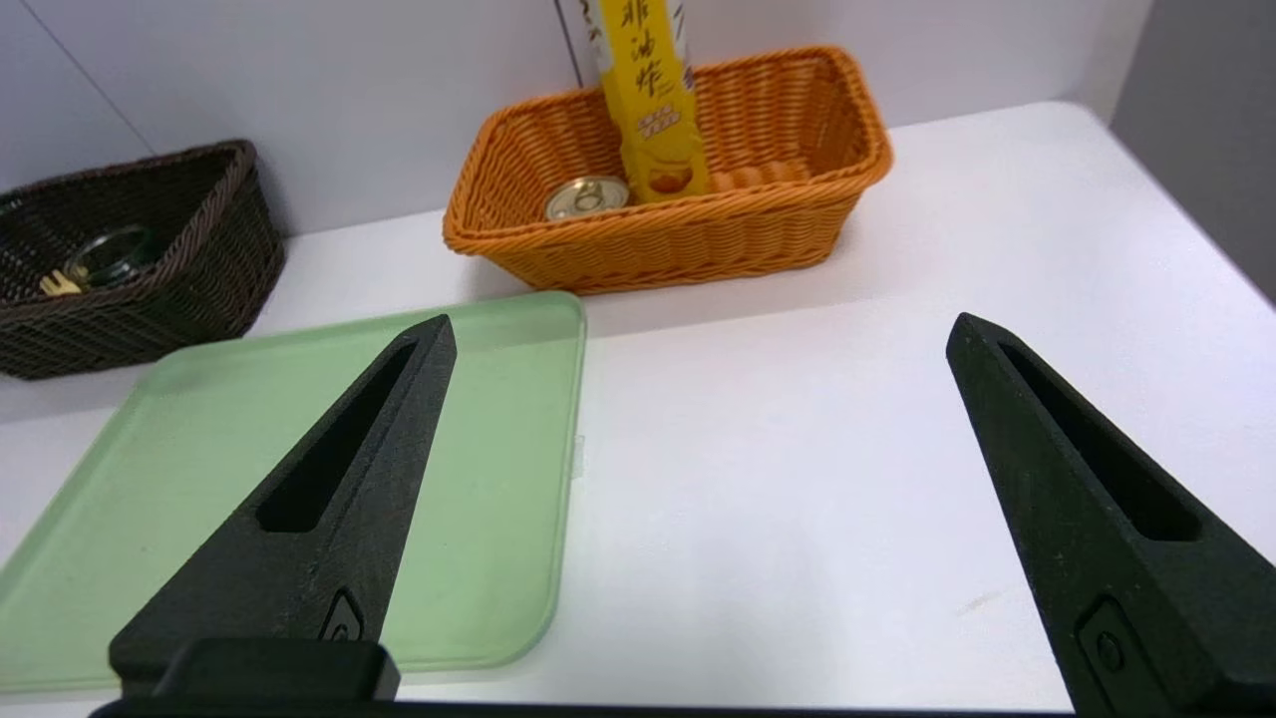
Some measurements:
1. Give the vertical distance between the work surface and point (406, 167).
about 5.0 cm
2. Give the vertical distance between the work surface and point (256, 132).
about 10.9 cm
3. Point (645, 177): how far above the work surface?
about 6.5 cm
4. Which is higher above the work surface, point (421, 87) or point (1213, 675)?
point (1213, 675)
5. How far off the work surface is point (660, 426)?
about 0.0 cm
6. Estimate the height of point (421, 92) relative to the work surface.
about 11.2 cm
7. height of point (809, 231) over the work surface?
about 4.1 cm
